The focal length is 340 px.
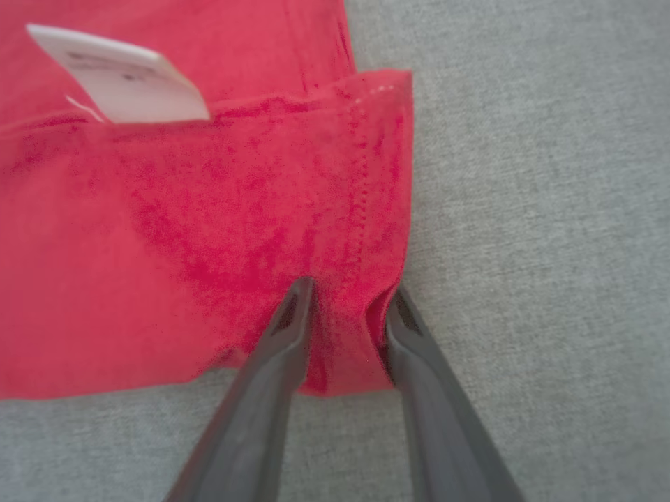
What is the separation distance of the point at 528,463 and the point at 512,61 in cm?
12.0

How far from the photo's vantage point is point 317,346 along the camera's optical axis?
3.97 inches

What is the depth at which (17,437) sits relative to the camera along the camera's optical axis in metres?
0.102

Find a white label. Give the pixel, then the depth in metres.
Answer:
(121, 77), 0.096 metres

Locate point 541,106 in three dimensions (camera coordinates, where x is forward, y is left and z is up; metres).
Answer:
(0.103, -0.063, 0.045)

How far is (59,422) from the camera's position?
101 mm

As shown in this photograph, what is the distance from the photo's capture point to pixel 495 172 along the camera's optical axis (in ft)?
0.326

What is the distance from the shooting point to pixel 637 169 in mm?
95

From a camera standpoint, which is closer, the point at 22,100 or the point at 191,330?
the point at 191,330

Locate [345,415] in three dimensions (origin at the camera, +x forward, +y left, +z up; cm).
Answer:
(9.1, -0.3, -4.5)

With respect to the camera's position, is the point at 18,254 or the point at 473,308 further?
the point at 18,254

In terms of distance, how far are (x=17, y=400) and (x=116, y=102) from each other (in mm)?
96

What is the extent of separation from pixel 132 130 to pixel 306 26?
0.068 meters

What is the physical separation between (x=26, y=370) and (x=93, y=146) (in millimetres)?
76

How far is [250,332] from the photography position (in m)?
0.104

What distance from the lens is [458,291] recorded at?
0.307 feet

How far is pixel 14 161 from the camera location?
4.86 inches
